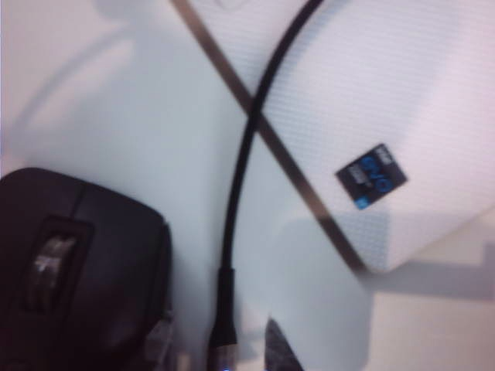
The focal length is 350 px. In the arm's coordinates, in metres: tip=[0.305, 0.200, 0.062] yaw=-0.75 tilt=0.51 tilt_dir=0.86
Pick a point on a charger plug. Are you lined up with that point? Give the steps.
Charger plug: at (222, 329)
Where the gripper would land: (226, 297)
Gap right in the picture ≈ -0.001 m
Gap up in the picture ≈ -0.011 m
Picture right, in the arm's axes = (cos(yaw), sin(yaw)) = (cos(-0.75), sin(-0.75)) = (0.732, -0.682)
Picture up, in the arm's axes = (-sin(yaw), cos(yaw)) = (0.682, 0.732)
Move = gap right * picture right + gap up * picture up = -0.001 * (0.732, -0.682) + (-0.011) * (0.682, 0.732) = (-0.008, -0.007) m
Goal = tip + move = (0.305, 0.200) + (-0.008, -0.007) = (0.297, 0.193) m
Distance to move = sqrt((-0.008)^2 + (-0.007)^2) = 0.011 m
Lined up (within 0.02 m)? 0.011 < 0.02, so yes
